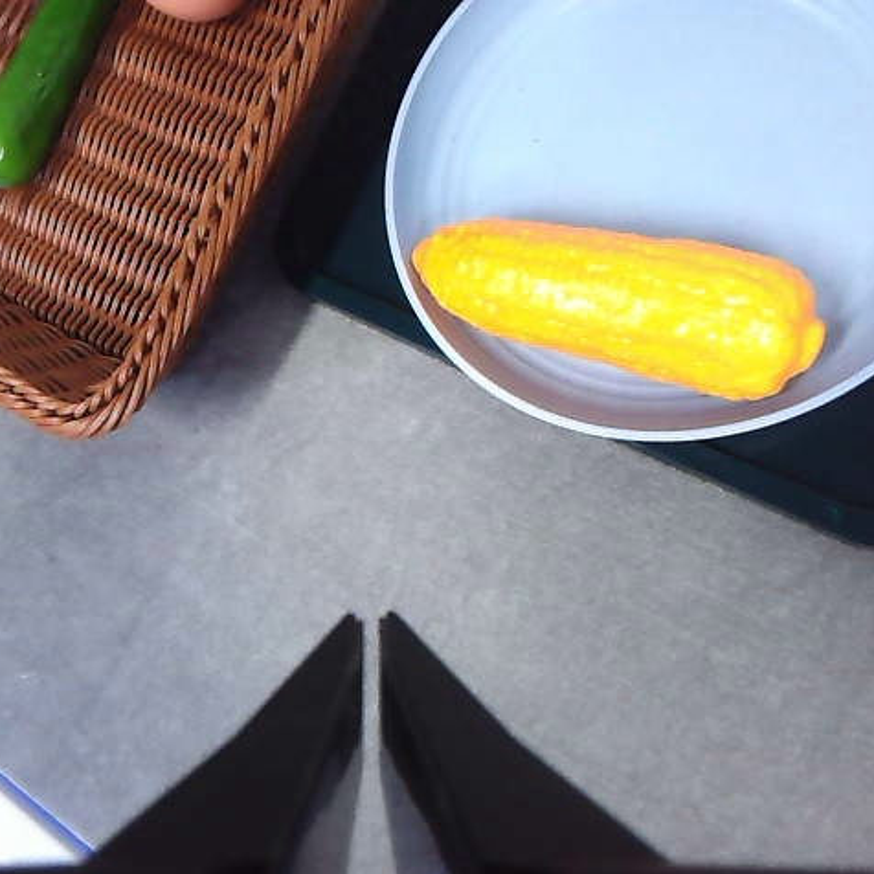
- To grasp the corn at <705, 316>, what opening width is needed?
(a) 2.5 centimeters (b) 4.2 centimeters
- (b)
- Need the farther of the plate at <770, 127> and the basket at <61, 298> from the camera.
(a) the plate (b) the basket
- (b)
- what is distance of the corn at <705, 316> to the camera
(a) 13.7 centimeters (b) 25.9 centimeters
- (b)
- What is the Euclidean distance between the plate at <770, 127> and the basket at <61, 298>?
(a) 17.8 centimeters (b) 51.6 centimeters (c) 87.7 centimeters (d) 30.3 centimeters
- (d)
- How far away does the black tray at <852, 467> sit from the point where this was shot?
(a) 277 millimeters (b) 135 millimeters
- (a)
